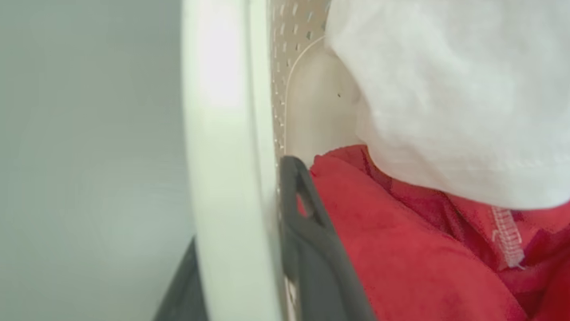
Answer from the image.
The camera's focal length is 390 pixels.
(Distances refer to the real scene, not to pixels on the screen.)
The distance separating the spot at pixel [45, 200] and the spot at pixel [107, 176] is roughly 4.1 cm.
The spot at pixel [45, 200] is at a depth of 23.6 cm.
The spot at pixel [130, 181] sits 24.3 cm from the camera.
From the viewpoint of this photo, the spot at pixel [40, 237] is 23.1 cm away.
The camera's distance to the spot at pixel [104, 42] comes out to 25.8 cm.
